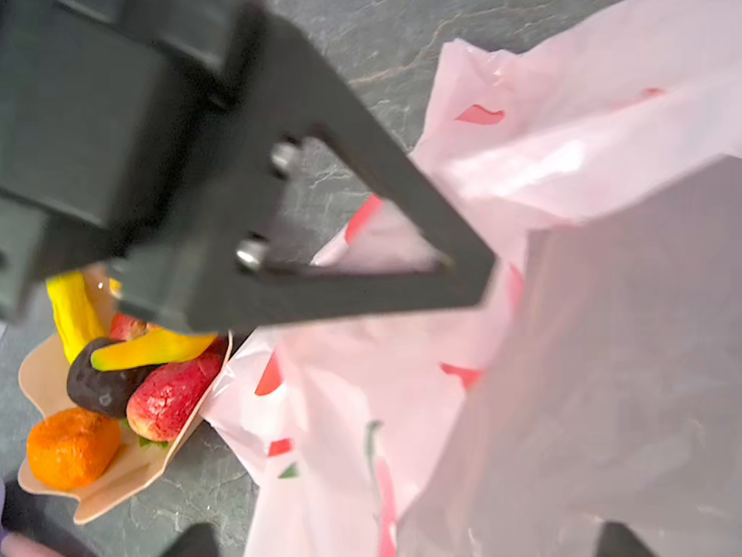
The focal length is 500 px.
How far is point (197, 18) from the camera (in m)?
0.089
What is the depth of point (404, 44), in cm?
42.8
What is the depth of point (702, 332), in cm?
24.7
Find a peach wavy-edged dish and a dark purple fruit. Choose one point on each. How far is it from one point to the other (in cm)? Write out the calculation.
Peach wavy-edged dish: pixel (115, 494), depth ~ 35.1 cm
Dark purple fruit: pixel (99, 381), depth ~ 35.1 cm
Offset across the image ~ 7.5 cm
Depth offset = 35.1 - 35.1 = 0.0 cm
Total distance = sqrt(offset across the image**2 + depth offset**2) = sqrt(7.5**2 + 0.0**2) = 7.5 cm
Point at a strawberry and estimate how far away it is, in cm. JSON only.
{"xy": [172, 398], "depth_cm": 33.7}
